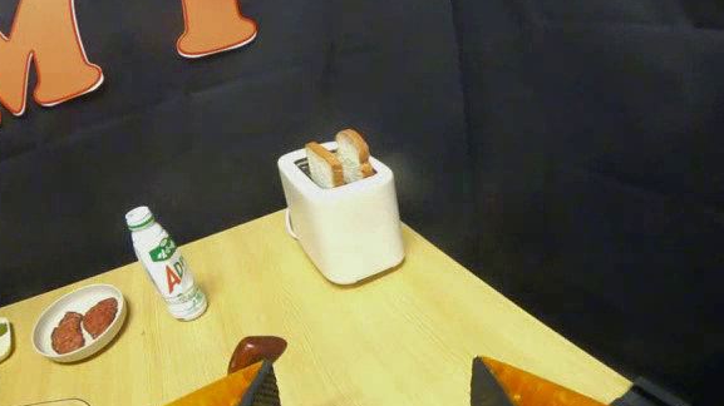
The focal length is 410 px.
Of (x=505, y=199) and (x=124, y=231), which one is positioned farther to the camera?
(x=505, y=199)

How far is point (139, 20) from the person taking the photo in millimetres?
605

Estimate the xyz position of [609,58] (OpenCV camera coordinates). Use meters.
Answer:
(0.427, -0.280, 0.553)

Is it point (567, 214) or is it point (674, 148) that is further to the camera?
point (567, 214)

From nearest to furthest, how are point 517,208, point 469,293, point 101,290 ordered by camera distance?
point 469,293 < point 101,290 < point 517,208

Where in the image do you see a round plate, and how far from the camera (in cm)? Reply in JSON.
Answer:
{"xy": [78, 323], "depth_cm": 52.4}

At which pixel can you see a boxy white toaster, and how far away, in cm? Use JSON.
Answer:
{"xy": [340, 218], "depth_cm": 49.3}

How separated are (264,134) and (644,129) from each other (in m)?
0.74

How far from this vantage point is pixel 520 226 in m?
0.90

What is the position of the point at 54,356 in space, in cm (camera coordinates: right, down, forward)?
(-46.7, 27.1, 43.3)

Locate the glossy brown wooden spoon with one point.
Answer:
(257,352)

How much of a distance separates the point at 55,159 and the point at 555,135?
3.323ft

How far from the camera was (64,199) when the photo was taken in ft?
2.20

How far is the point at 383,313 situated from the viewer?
1.602 feet

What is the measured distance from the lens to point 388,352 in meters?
0.42

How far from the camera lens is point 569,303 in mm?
847

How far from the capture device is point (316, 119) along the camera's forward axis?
839 millimetres

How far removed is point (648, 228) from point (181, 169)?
931mm

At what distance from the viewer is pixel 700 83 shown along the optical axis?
43.0 cm

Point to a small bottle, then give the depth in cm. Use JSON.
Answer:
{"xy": [166, 265], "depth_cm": 49.3}

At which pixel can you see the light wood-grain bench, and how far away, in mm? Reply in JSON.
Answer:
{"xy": [375, 385], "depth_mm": 383}

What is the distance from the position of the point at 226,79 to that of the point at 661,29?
2.629 feet
